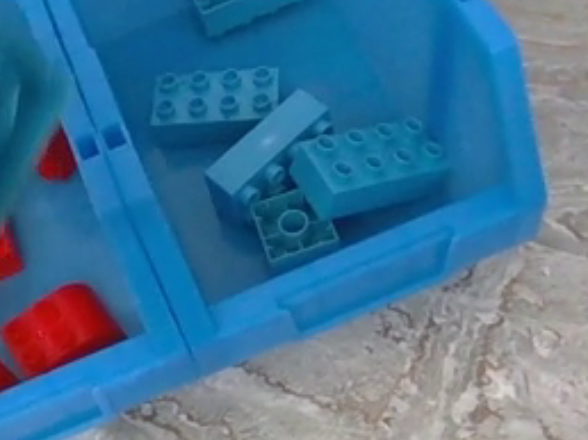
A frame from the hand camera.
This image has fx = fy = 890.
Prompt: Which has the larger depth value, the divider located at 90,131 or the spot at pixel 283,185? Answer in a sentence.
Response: The more distant is the spot at pixel 283,185.

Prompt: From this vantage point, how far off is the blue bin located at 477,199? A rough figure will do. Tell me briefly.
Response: 0.37 meters, roughly.

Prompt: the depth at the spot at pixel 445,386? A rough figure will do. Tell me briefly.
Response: Around 0.39 meters.

